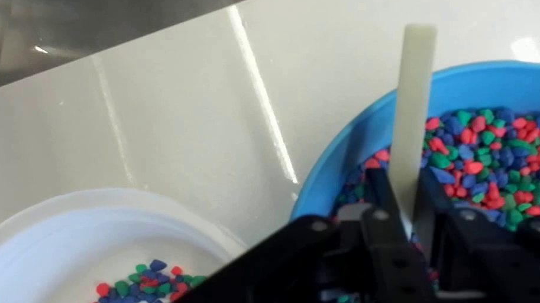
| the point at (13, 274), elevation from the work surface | 42 mm |
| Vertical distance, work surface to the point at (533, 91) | 54 mm |
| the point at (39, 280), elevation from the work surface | 27 mm |
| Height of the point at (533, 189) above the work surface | 39 mm |
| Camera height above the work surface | 231 mm |
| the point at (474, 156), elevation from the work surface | 36 mm |
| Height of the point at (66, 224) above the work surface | 48 mm |
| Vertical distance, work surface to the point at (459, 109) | 42 mm |
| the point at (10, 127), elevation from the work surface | 0 mm |
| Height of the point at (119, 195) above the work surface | 55 mm |
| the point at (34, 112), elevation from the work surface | 0 mm |
